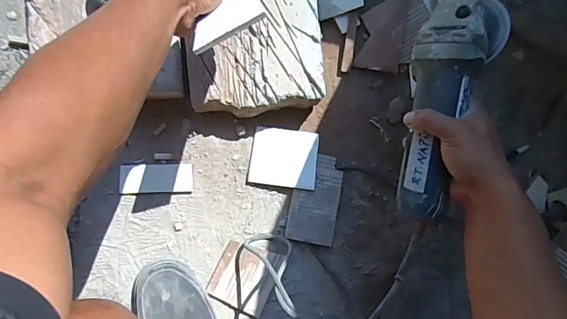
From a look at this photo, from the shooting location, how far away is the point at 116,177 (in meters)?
0.599

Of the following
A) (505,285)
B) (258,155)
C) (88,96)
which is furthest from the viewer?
(258,155)

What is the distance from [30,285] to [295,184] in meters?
0.476

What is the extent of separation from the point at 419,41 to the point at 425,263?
388 millimetres

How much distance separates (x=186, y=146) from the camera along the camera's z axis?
0.622 metres

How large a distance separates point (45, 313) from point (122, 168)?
0.476 meters

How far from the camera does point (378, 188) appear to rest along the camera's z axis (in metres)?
0.653

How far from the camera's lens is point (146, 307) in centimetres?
54.6

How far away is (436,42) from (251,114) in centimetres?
28.0

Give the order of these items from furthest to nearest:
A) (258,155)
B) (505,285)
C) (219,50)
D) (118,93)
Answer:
(258,155) → (219,50) → (505,285) → (118,93)

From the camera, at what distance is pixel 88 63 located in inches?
10.70

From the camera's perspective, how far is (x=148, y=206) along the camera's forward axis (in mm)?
607

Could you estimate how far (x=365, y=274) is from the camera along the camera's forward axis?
2.106ft

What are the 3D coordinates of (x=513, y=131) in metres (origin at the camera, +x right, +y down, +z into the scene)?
(0.402, -0.049, 0.683)

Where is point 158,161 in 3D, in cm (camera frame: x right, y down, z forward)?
(-19.6, 0.4, 61.3)

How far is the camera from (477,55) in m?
0.415

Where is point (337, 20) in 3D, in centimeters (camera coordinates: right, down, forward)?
(9.1, -23.2, 65.4)

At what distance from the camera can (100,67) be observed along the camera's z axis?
0.912ft

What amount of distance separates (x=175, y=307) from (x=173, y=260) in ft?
0.215

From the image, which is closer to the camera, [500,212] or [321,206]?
[500,212]

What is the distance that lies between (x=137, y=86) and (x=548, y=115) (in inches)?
26.89

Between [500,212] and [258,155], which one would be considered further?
[258,155]

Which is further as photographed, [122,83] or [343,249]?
[343,249]
